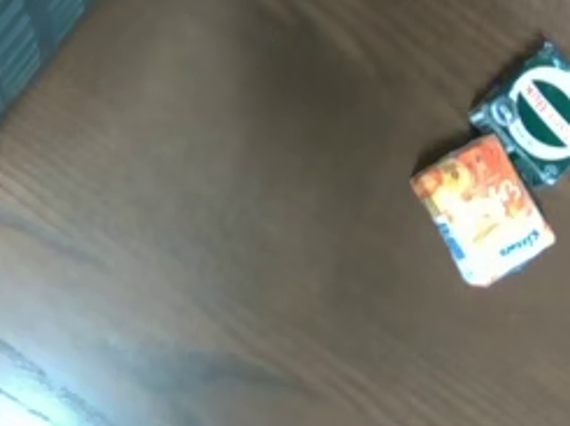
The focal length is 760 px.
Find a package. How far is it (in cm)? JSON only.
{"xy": [473, 192], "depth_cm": 42.8}
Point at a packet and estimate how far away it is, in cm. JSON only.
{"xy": [545, 112], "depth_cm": 44.9}
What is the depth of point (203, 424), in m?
0.423
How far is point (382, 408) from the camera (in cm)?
43.9
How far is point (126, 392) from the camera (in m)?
0.418
